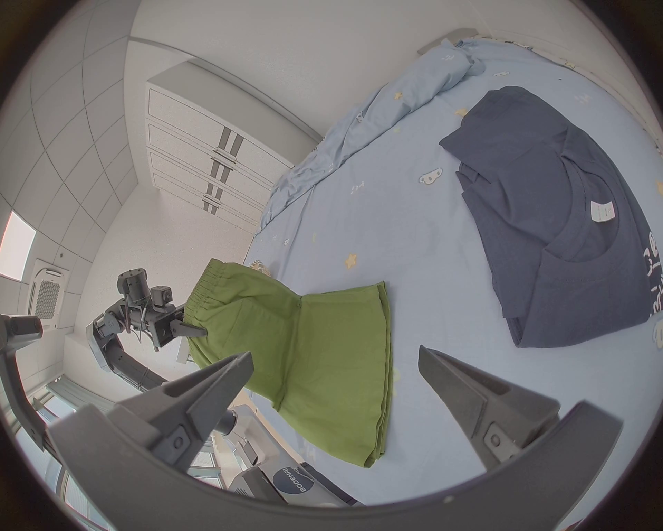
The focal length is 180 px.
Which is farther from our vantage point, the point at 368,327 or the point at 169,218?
the point at 169,218

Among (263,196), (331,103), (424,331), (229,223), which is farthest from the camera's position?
(229,223)

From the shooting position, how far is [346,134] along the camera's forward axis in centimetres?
61.1

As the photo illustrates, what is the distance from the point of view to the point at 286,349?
354 millimetres

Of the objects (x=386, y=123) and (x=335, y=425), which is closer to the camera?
(x=335, y=425)

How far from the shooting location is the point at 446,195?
0.259 m

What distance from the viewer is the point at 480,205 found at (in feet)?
0.657

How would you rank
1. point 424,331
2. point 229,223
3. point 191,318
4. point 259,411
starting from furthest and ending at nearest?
point 229,223
point 259,411
point 191,318
point 424,331

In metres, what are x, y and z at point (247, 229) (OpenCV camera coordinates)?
(-1.223, -0.551, 2.450)

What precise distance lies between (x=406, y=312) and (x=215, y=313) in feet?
1.010

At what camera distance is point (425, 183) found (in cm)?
30.1

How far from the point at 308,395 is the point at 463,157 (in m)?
0.515

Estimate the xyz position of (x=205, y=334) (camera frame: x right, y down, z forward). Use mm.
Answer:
(-215, 117, 257)

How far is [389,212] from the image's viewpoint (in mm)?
351

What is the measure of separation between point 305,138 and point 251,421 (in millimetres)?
1997

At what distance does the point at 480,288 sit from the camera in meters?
0.176

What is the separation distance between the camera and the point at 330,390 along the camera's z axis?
0.867 ft

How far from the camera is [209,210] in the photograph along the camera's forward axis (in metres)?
2.134

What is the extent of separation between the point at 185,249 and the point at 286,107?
8.232ft

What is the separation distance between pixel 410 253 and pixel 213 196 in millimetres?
2332

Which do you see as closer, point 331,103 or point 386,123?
point 386,123

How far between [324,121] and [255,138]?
68.6 centimetres

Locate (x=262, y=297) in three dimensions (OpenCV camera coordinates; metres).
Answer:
(-0.135, 0.061, 0.337)
